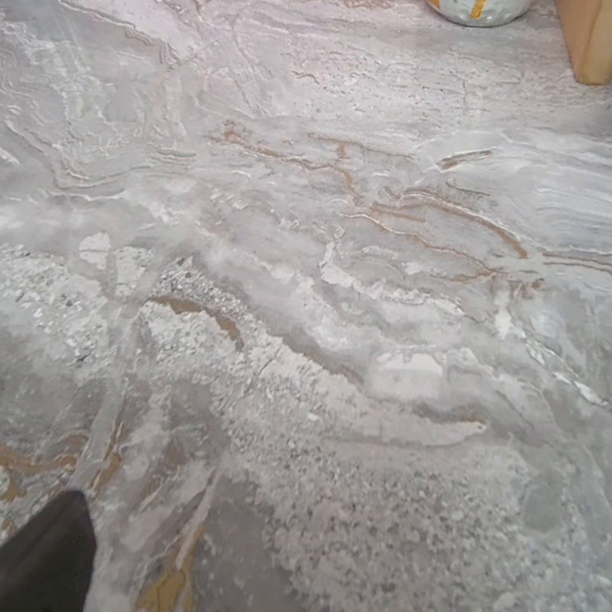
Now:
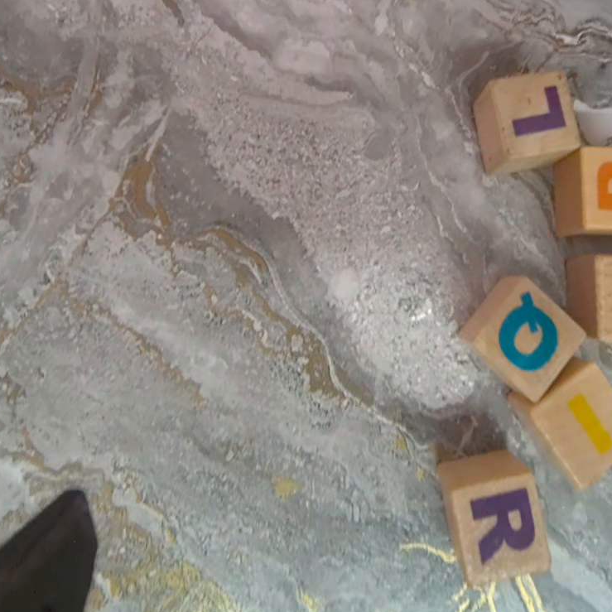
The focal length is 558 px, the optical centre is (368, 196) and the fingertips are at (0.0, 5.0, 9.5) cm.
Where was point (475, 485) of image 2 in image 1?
out of view
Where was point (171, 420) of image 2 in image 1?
out of view
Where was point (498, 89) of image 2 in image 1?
out of view
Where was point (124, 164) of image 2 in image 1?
[140, 578]
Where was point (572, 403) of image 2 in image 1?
out of view
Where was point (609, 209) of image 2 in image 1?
out of view
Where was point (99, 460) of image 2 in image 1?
out of view
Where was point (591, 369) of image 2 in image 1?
out of view
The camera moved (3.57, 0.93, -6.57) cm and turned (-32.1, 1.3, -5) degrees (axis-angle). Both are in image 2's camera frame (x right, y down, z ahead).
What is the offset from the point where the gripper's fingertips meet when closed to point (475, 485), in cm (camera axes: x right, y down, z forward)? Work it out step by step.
In image 1: out of view, so can't triangulate
Estimated depth ≈ 18.9 cm
Right of the camera ≈ 3.6 cm
Down from the camera ≈ 9.2 cm
From the fingertips = (right, down, depth) - fingertips = (3.6, 9.2, 18.9) - (0.0, 5.0, 9.5) = (3.6, 4.2, 9.4) cm
Is that point where the fingertips would close? no
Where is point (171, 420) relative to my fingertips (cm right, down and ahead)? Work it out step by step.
In image 1: out of view, so can't triangulate
Estimated depth ≈ 21.6 cm
Right of the camera ≈ -7.6 cm
Down from the camera ≈ 8.1 cm
From the fingertips = (right, down, depth) - fingertips = (-7.6, 8.1, 21.6) - (0.0, 5.0, 9.5) = (-7.6, 3.1, 12.1) cm
Is that point where the fingertips would close? no
